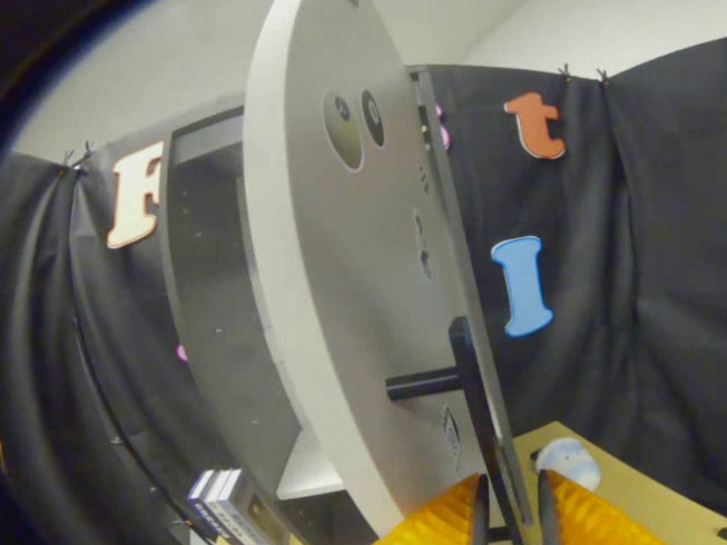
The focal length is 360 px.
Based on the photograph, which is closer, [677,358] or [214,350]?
[214,350]

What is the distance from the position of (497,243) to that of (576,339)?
0.442m

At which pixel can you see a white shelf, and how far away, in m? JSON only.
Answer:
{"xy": [308, 468], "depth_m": 0.494}

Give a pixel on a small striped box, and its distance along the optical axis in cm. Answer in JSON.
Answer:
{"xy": [234, 514], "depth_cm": 50.3}

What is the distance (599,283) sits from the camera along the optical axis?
96.8cm

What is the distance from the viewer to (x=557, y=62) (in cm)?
103.7

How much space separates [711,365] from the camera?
25.57 inches

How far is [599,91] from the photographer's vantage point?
1.006 m

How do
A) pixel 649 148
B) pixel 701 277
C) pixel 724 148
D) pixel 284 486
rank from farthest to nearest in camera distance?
pixel 649 148
pixel 701 277
pixel 724 148
pixel 284 486

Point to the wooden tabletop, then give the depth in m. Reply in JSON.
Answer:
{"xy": [647, 508], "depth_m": 0.378}

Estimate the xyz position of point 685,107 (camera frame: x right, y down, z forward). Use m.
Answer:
(0.833, -0.647, 0.667)

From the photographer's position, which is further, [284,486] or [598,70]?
[598,70]

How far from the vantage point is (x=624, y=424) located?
3.235 ft

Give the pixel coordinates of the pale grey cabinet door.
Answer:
(333,287)

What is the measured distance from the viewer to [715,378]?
63.3cm

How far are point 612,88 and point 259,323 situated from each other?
139.8 centimetres

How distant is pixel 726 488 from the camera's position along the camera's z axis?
1.642ft

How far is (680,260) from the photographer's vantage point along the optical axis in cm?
77.7

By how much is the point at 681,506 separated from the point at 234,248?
1029mm

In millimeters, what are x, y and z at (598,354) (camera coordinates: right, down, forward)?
(759, 299, 983)

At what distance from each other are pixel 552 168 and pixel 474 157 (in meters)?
0.263
